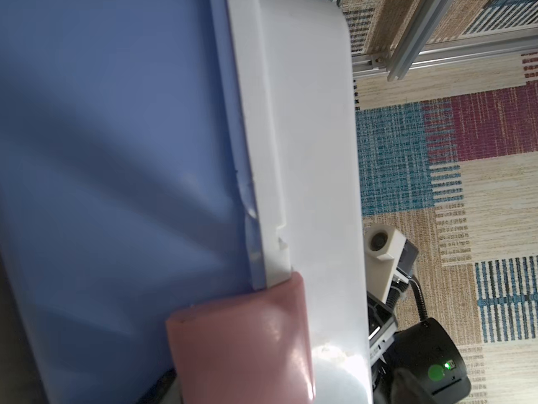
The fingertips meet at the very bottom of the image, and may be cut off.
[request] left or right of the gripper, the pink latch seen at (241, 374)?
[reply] Left.
